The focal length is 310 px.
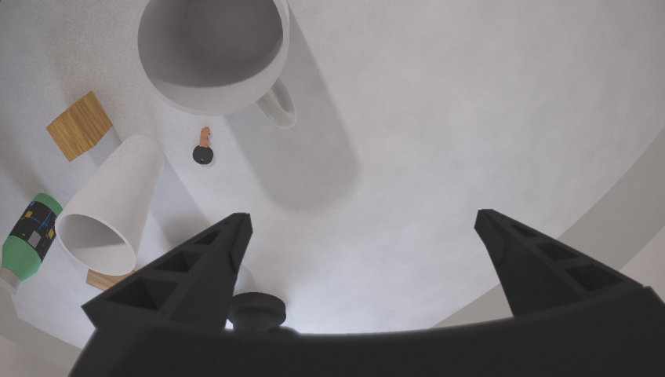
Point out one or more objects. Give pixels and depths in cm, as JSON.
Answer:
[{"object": "key", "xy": [203, 148], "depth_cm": 25.1}, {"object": "bottle", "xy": [28, 242], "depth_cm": 20.4}, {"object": "cube", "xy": [80, 126], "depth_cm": 18.0}, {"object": "cup", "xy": [114, 206], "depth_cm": 16.4}]

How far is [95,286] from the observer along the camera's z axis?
1.027 feet

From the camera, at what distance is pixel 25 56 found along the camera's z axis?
15.8 centimetres

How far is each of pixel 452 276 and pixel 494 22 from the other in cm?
37.6

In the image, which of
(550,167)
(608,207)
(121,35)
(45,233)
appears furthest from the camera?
(608,207)

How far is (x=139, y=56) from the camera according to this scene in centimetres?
12.3

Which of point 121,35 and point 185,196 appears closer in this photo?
point 121,35

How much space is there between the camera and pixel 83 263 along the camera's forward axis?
0.564 feet

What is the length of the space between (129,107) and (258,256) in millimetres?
220

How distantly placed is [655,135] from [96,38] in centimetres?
79.4

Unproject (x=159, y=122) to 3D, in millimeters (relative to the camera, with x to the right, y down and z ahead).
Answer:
(-149, -57, 231)

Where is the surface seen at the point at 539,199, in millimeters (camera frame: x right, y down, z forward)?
(296, 16, 368)

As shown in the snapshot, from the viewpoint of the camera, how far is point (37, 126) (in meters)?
0.20

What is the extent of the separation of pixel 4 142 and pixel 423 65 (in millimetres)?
447

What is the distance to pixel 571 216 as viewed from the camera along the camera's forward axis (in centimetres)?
41.4

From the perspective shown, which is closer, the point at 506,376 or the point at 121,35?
the point at 506,376

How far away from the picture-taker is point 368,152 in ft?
0.93

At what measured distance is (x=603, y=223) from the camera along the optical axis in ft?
5.50
